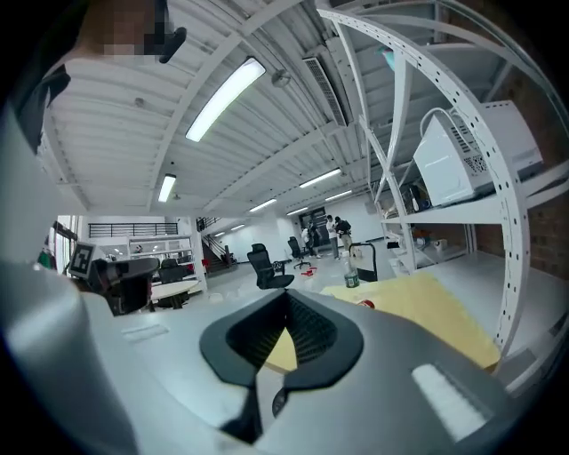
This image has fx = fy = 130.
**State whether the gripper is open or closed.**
The gripper is partly open, with a gap between its fingers that narrows to where their tips meet or nearly meet.

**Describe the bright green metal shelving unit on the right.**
The metal shelving unit on the right is white, not bright green, and has holes along its uprights.

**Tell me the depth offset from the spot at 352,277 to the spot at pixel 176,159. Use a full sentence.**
Seen from the camera, the spot at pixel 176,159 lies further off than the spot at 352,277 by about 133 centimeters.

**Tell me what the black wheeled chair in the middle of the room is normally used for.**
It is normally used for sitting on, such as when working at a desk.

